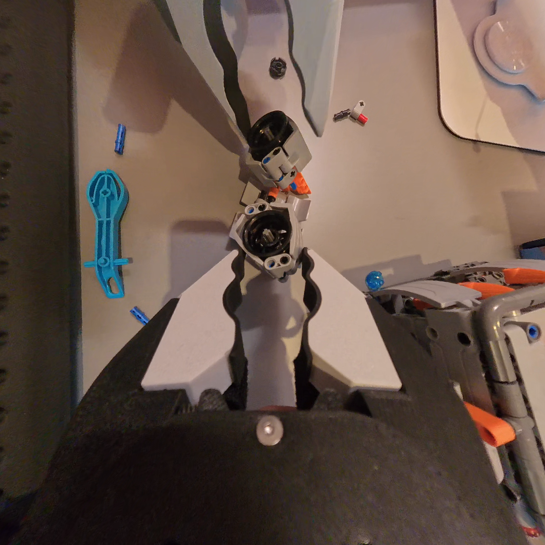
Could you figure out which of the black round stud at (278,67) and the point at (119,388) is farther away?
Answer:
The black round stud at (278,67)
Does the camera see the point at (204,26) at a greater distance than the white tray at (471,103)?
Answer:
No
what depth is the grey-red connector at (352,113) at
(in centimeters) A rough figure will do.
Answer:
Approx. 22cm
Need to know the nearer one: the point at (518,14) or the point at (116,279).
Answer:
The point at (116,279)
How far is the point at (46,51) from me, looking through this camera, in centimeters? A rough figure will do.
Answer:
Approx. 17cm
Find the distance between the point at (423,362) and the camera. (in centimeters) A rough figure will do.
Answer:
Approx. 7cm
